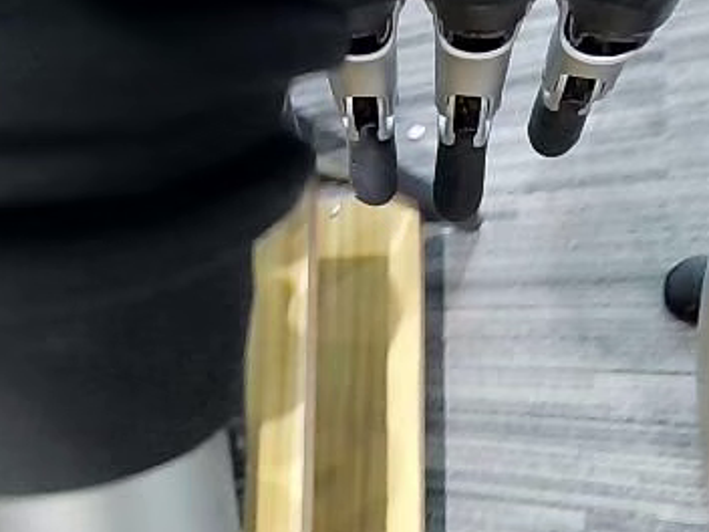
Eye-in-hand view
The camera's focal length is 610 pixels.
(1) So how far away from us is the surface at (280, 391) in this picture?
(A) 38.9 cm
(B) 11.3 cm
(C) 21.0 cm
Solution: A
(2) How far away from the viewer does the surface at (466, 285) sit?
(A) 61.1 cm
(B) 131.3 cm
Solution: A
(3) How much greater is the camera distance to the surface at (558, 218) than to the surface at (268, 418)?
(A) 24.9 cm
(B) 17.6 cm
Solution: B
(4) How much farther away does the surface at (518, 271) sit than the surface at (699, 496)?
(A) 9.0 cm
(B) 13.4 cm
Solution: A
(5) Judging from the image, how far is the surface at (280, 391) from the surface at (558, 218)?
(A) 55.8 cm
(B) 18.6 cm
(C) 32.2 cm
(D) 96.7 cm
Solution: C
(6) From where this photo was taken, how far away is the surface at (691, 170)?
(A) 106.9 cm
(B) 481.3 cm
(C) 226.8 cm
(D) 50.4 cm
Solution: D
